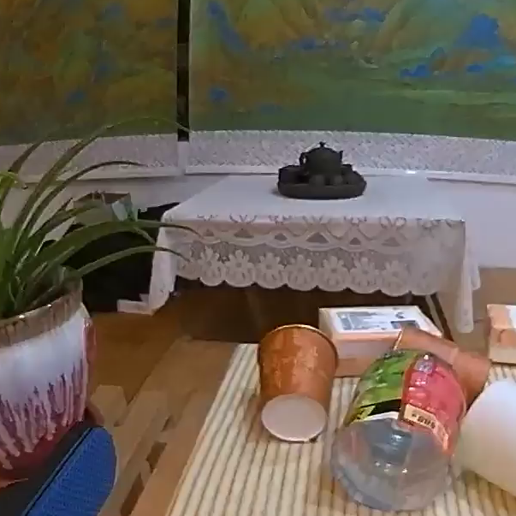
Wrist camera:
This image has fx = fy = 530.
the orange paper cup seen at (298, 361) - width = 58 millimetres.
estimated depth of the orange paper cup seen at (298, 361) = 427 millimetres.
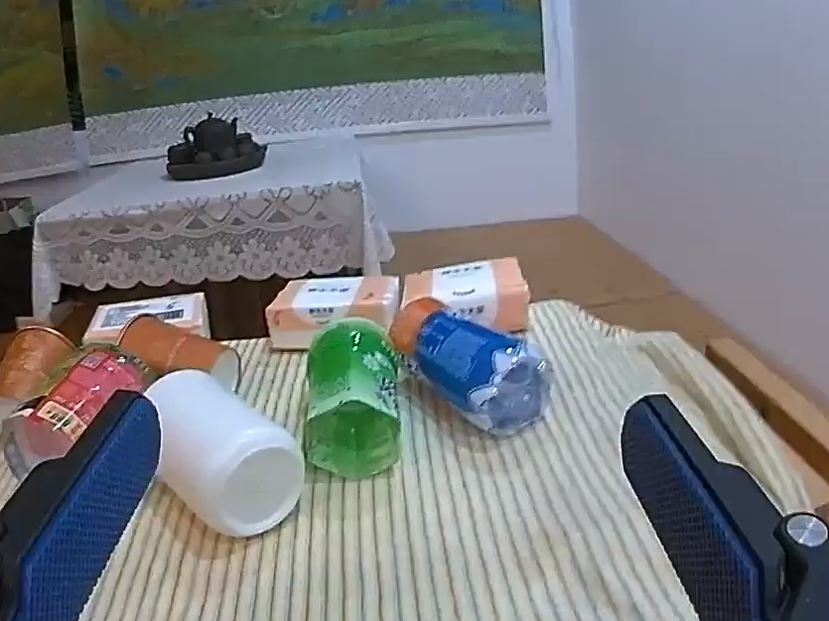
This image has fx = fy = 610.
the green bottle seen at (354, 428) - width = 55 millimetres.
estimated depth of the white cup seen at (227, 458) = 299 millimetres.
